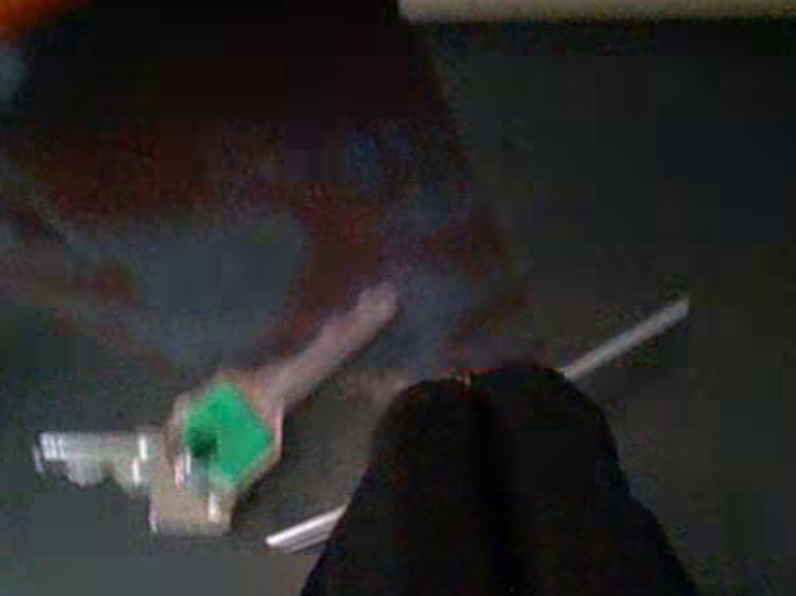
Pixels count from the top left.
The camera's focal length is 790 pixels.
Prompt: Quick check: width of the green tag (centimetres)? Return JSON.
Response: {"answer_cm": 1.4}

